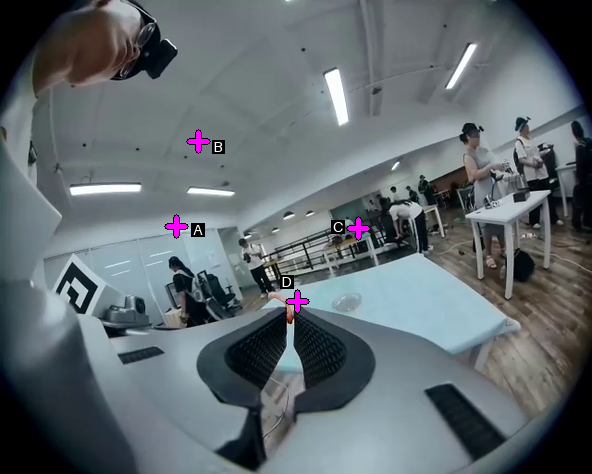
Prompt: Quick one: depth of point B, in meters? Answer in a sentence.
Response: The camera is 2.13m from point B.

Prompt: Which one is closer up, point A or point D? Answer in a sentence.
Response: It's point D.

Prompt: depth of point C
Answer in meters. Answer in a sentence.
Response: I'd estimate 2.79m.

